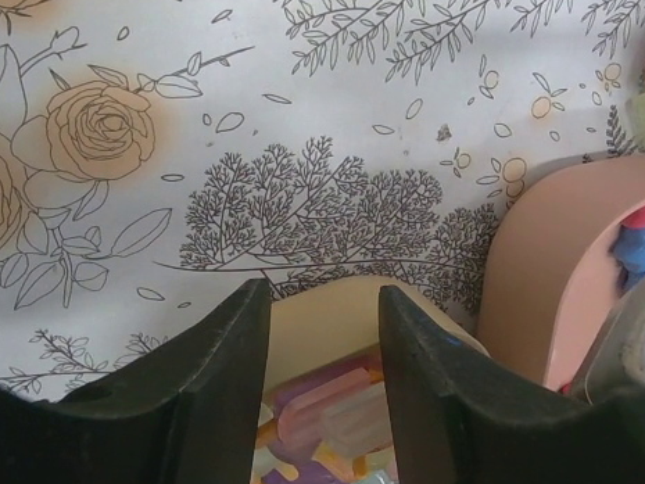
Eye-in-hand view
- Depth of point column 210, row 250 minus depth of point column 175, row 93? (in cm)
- Point column 210, row 250 is farther by 2.3 cm.
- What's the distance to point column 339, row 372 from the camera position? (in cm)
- Close to 16.8 cm.
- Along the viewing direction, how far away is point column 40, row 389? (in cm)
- I'd say 16.3 cm.
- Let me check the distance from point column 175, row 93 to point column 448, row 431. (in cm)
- About 11.3 cm, straight-line.
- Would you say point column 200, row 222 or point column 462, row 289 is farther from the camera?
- Point column 462, row 289 is further.
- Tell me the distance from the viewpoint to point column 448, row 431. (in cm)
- It's 6.6 cm away.
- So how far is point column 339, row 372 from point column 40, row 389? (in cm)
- I get 9.0 cm.
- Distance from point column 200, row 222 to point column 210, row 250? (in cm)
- roughly 1.0 cm
